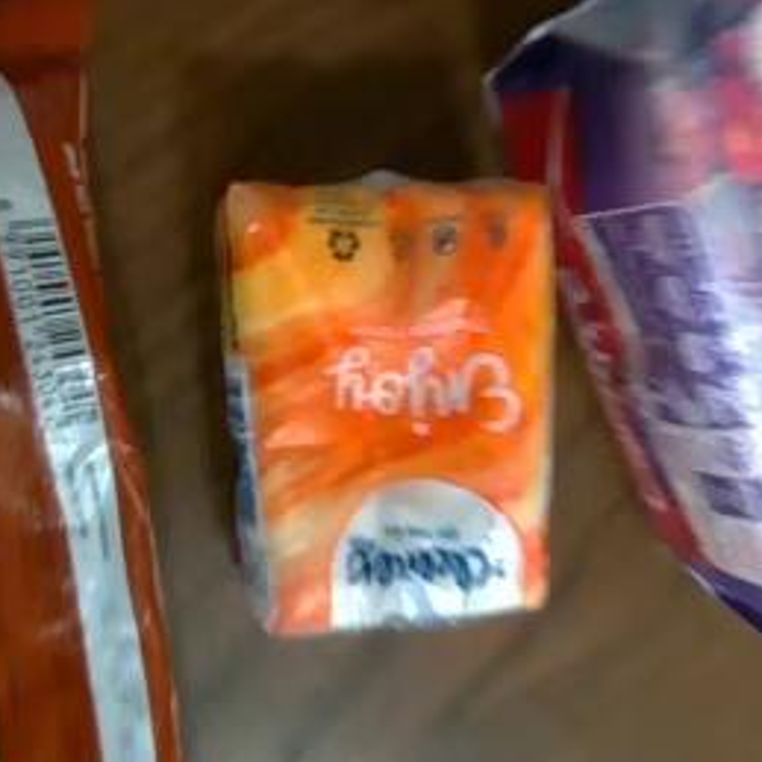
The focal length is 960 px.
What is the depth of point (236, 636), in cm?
18.7
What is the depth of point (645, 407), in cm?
16.9
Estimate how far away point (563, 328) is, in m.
0.19
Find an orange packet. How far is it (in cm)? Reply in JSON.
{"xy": [386, 272], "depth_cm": 14.6}
